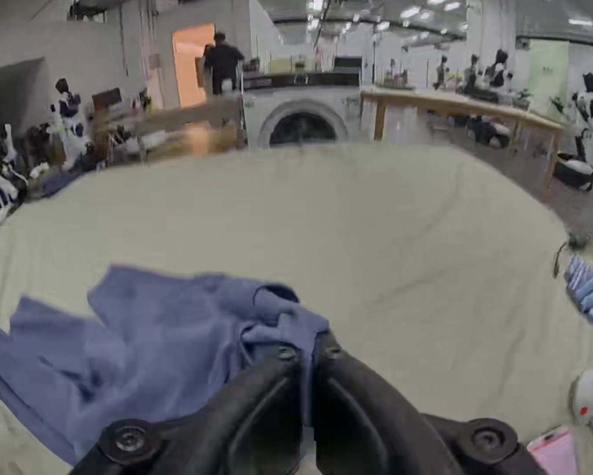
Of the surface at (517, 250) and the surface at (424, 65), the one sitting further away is the surface at (424, 65).
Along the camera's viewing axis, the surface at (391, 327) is 259 mm out.
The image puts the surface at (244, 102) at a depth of 1106 mm.
